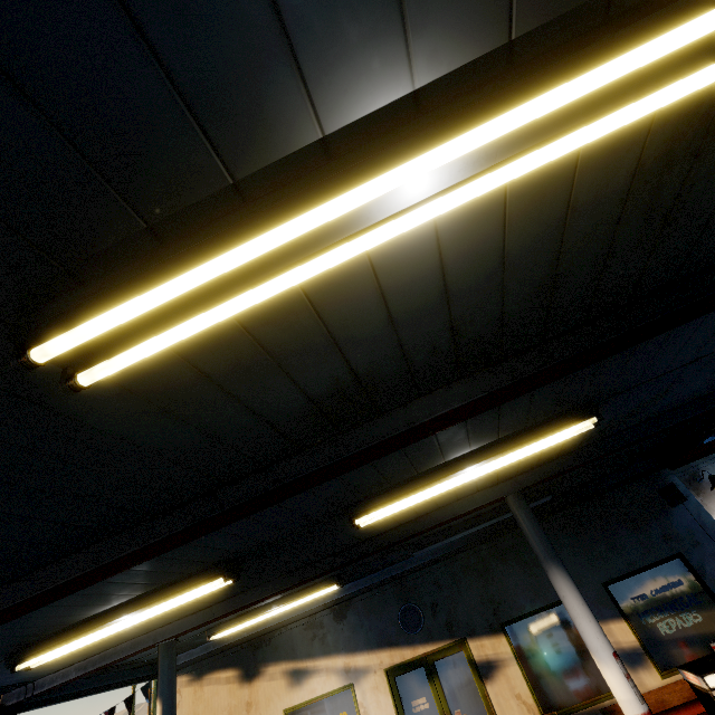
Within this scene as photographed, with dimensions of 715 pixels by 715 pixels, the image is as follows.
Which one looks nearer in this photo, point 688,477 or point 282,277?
point 282,277

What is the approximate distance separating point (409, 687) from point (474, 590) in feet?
7.86

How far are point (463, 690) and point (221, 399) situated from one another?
355 inches

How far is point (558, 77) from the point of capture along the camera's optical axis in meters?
1.14

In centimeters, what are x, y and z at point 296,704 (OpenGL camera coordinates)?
(-136, -776, -800)

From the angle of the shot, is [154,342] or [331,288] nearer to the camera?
[154,342]

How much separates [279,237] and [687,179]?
211cm

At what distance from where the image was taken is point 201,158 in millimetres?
1110

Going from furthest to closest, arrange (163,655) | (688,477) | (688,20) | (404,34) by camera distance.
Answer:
1. (688,477)
2. (163,655)
3. (688,20)
4. (404,34)

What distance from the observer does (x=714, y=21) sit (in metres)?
1.06

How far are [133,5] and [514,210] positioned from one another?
149cm

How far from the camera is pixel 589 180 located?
5.37 feet

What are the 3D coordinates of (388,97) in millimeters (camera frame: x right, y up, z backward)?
(98, 829, -1141)

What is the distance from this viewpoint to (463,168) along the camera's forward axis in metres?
1.27

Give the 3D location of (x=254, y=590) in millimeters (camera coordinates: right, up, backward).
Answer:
(-1689, -3808, -5844)

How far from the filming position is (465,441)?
12.3ft

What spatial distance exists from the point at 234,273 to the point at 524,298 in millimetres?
1701

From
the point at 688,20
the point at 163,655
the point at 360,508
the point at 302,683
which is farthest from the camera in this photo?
the point at 302,683

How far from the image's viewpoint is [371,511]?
13.7 ft

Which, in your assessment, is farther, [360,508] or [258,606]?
[258,606]

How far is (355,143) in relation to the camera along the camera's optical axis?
1.21 metres

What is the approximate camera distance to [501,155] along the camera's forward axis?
50.4 inches

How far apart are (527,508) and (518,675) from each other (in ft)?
15.0
